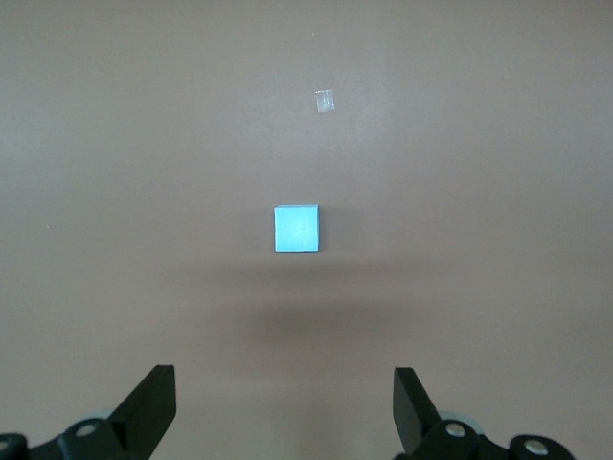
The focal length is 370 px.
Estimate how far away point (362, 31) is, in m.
0.51
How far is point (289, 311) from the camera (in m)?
0.57
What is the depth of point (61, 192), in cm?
56.2
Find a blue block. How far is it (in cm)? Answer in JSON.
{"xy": [297, 220], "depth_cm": 51.2}
